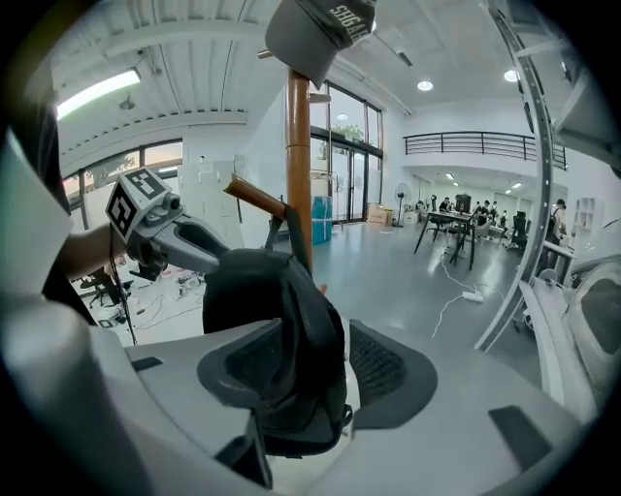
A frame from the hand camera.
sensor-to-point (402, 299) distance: 1.22m
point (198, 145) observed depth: 1.81m
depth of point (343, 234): 3.44m
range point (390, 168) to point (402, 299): 5.17m
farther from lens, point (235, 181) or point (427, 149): Point (427, 149)
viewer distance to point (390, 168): 4.57m
